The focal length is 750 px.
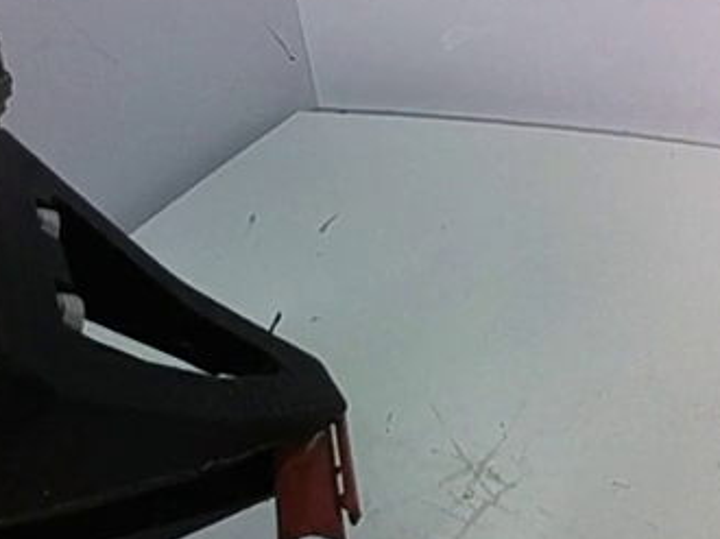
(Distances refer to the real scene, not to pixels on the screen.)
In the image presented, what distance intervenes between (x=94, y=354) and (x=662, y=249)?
406mm

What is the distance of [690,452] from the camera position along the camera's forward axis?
0.300m

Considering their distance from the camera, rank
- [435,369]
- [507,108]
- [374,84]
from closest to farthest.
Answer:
[435,369] < [507,108] < [374,84]

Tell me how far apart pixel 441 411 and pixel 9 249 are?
281mm

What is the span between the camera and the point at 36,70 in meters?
0.504

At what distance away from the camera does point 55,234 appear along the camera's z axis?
0.349ft

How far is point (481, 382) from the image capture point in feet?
1.188

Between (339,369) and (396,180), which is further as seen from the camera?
(396,180)

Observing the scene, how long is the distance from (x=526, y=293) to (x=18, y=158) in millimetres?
338

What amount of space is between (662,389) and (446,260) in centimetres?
16.5

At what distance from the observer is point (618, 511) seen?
282 mm

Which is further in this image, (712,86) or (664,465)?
(712,86)

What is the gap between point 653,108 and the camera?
606 mm

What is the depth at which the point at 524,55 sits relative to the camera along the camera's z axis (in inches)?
25.54

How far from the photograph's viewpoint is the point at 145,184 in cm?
61.7

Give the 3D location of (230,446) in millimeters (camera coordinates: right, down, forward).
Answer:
(-19, 27, 110)

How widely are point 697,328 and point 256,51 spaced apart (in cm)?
50.3

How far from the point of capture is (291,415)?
0.405 feet

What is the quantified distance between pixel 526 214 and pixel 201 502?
40.5 cm

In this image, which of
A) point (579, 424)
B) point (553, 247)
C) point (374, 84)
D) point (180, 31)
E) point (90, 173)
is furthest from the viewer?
point (374, 84)

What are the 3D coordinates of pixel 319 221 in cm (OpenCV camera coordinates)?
(-2.8, -3.4, 53.1)

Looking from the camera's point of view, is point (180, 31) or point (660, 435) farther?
point (180, 31)

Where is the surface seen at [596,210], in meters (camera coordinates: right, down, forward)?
(0.157, -0.040, 0.483)
